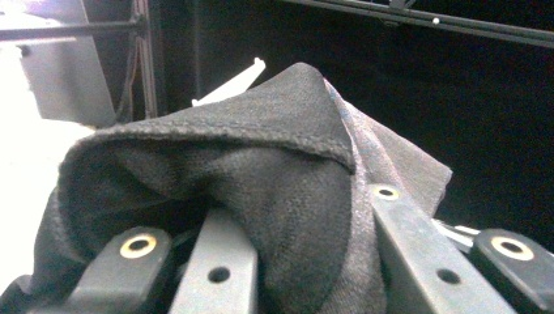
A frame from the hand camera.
If I'm looking through this camera, how far away is the spot at [520, 157]?

Somewhere near 100.3 cm.

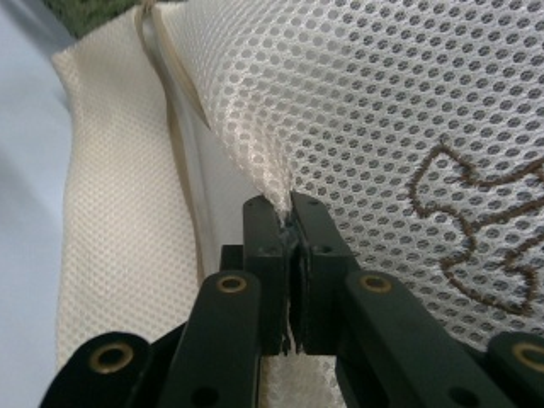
If I'm looking through this camera, how far away is the spot at [390, 254]?

Somewhere near 13.7 cm.

